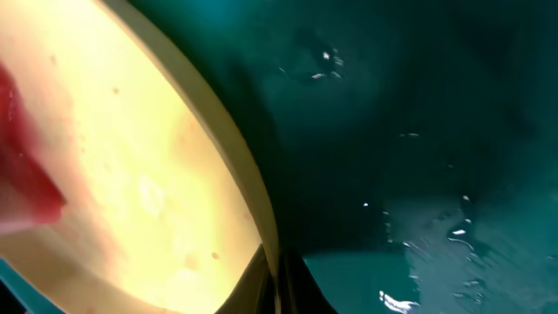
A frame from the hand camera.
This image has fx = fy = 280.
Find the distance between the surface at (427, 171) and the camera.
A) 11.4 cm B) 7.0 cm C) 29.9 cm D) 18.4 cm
B
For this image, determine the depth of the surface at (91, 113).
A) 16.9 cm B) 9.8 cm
B
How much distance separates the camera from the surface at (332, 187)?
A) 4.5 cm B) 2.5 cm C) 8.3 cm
C
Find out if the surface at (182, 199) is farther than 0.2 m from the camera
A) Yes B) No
B
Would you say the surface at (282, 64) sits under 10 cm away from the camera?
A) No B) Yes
B
